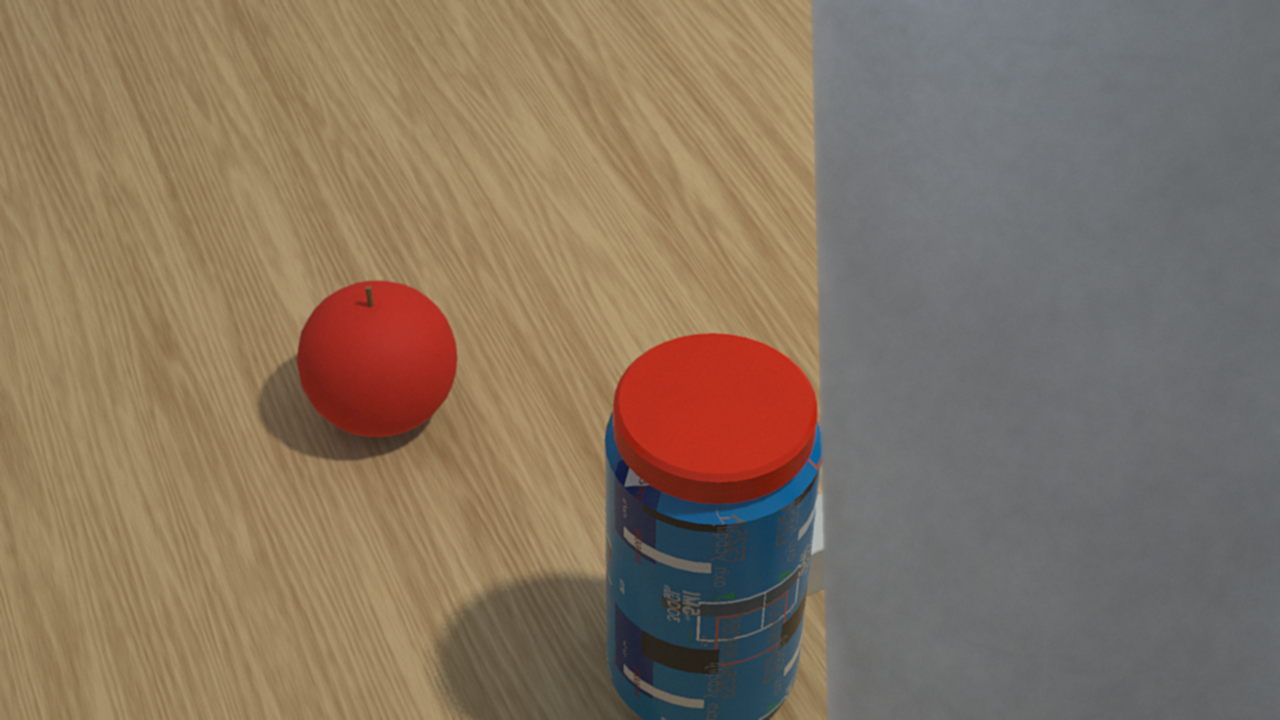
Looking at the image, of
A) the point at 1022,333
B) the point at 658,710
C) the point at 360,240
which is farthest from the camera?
the point at 360,240

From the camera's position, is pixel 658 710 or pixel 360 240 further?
pixel 360 240

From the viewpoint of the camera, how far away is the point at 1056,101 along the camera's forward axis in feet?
0.573

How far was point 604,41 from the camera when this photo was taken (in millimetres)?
1048

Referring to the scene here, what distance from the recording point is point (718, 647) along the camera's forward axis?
0.685m

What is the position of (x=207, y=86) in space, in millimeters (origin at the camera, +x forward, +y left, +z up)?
(1017, 231, 146)

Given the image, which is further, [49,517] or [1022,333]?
[49,517]

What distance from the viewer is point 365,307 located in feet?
2.647

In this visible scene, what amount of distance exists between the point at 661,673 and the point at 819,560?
0.319 feet

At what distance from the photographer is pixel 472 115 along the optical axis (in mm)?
1001

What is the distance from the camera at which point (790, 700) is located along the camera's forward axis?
0.745 meters

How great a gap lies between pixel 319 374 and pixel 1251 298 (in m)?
0.650

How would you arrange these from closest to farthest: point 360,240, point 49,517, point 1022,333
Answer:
1. point 1022,333
2. point 49,517
3. point 360,240

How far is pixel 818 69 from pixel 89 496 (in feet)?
2.188

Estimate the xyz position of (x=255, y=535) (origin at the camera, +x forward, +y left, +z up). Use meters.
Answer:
(0.801, 0.162, -0.074)

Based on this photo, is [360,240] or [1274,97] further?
[360,240]

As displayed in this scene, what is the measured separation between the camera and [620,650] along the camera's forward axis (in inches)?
28.21

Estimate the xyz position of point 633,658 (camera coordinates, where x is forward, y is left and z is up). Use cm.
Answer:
(70.9, 0.2, -11.1)

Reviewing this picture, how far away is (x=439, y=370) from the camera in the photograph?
2.665 feet

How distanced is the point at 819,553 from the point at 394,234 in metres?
0.293

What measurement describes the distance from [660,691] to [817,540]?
9.8cm

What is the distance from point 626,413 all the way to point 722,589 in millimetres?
72

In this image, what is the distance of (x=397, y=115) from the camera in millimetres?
1001
